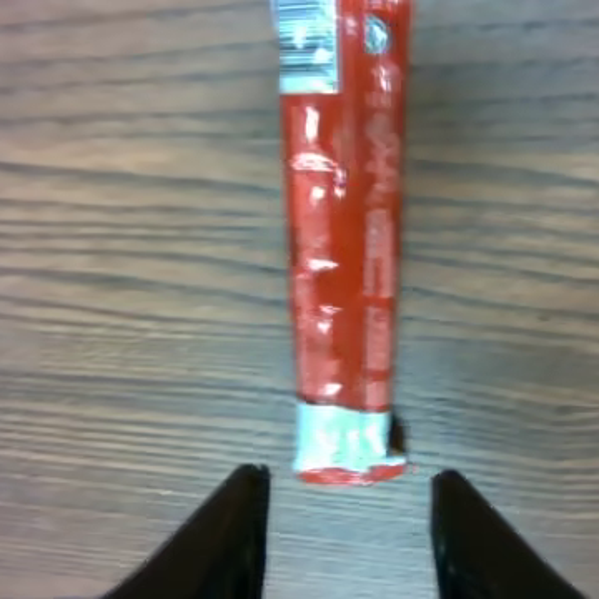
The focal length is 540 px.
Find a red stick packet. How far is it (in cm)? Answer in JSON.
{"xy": [343, 35], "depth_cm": 11.2}
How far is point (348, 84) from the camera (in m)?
0.117
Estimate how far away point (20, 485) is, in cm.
19.0
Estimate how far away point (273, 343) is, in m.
0.161
